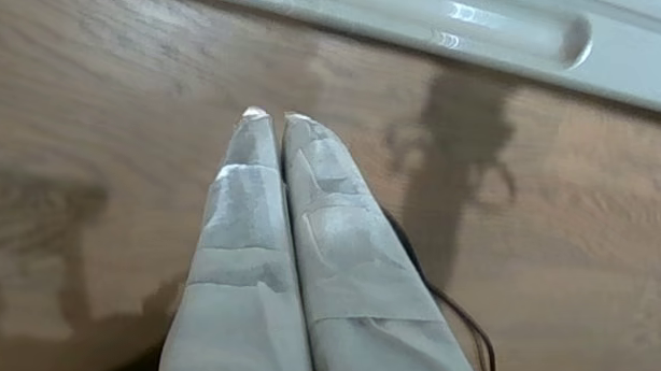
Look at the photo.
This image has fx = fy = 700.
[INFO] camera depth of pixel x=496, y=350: 1.114 metres.
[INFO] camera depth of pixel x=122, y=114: 0.746 metres.
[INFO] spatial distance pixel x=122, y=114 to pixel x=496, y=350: 0.682 metres.
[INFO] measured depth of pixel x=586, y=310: 1.160 metres.
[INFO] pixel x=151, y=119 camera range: 0.763 metres.
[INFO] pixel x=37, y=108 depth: 0.705 metres.
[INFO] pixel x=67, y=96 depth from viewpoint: 0.714 metres.
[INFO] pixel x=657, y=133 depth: 1.080 metres.
